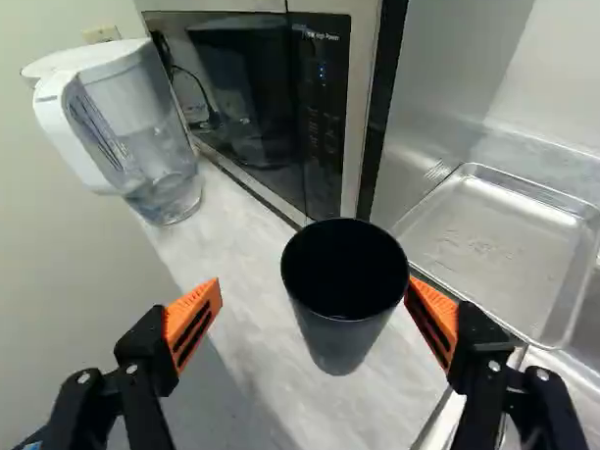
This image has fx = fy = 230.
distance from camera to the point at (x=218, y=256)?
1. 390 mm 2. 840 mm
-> 1. 390 mm
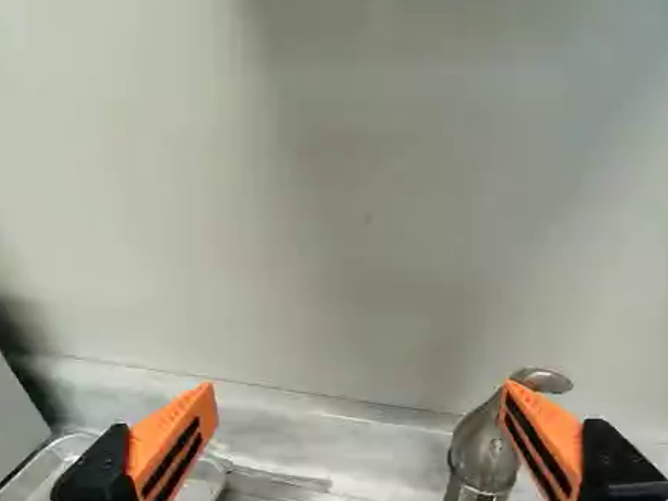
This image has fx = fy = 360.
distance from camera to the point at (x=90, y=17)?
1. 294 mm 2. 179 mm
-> 1. 294 mm
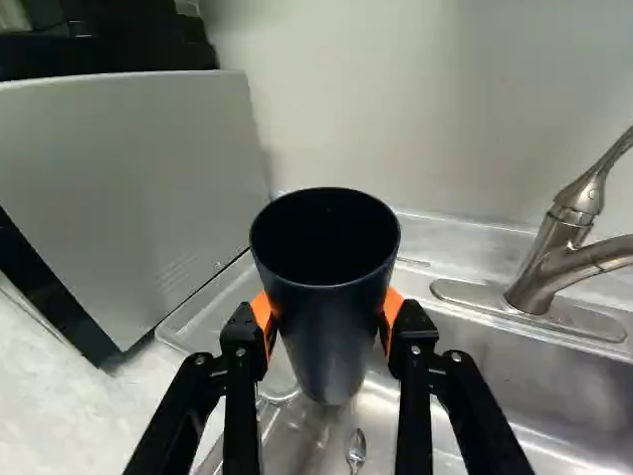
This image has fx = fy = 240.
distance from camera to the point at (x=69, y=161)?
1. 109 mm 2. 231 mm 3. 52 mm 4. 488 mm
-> 2. 231 mm
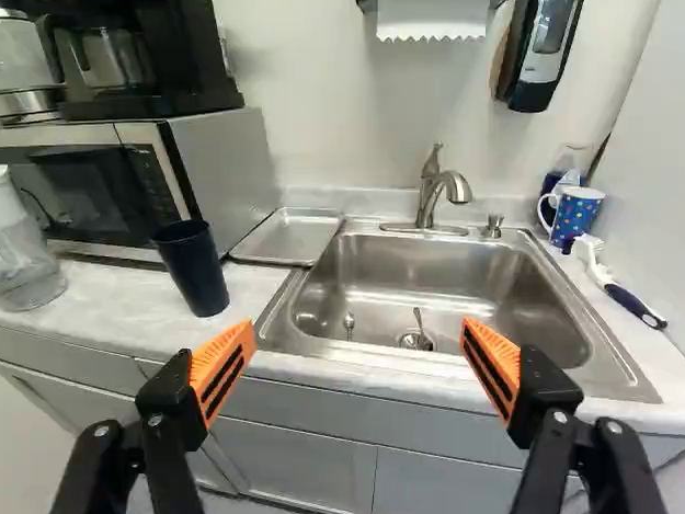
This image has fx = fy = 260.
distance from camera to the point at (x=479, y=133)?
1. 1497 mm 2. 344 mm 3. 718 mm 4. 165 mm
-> 3. 718 mm
